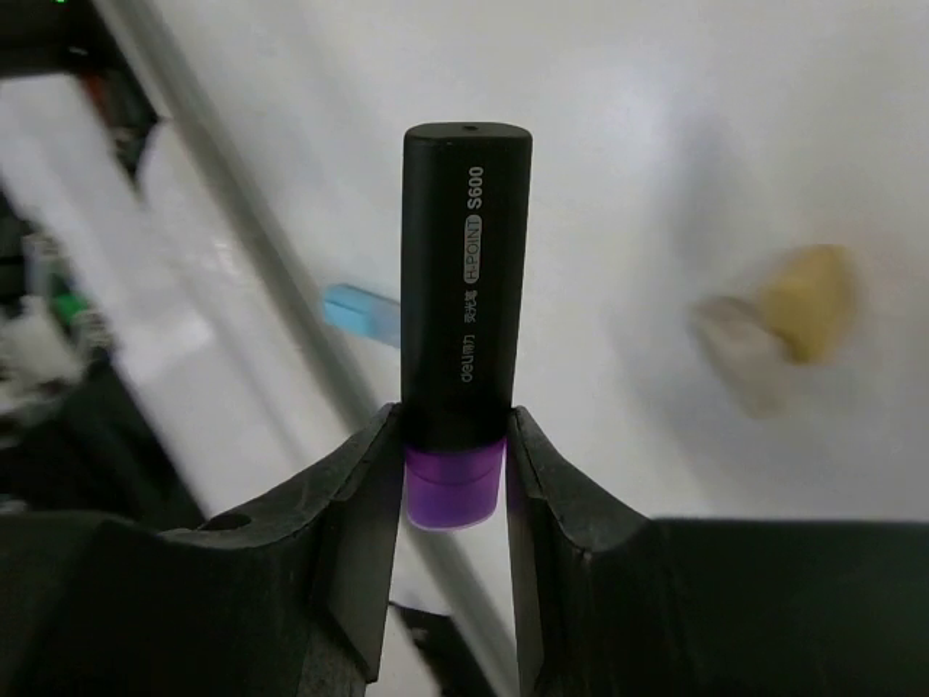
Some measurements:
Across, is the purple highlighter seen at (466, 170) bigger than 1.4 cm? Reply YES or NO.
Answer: YES
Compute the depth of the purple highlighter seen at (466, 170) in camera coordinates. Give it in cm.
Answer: 10.4 cm
